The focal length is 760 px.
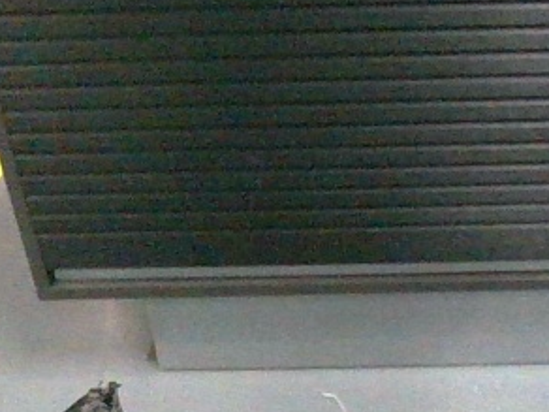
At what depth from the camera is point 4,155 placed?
77.2 centimetres

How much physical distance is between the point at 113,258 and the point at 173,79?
0.215 metres

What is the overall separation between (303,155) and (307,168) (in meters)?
0.015

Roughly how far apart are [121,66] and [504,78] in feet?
1.159

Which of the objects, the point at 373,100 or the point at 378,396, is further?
the point at 378,396

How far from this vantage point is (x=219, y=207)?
0.780 m

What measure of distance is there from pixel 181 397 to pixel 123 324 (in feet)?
0.577

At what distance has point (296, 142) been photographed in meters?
0.735

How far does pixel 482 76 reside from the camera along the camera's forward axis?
0.686 metres

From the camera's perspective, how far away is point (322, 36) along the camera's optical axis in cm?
68.3

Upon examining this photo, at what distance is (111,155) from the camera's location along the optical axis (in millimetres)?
762

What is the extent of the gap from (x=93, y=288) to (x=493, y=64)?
0.480 m

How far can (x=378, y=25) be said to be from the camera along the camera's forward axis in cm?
67.4

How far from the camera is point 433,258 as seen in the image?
2.566 feet

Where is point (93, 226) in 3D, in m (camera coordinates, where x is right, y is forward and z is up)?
(-0.186, 0.807, -0.021)

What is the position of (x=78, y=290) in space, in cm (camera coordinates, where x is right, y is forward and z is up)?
(-21.1, 84.5, -9.2)

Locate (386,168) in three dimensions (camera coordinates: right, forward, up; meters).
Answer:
(0.110, 0.740, 0.037)

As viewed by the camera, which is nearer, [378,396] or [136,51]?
[136,51]

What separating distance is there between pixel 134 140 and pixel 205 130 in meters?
0.071

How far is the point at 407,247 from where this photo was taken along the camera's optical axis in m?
0.780
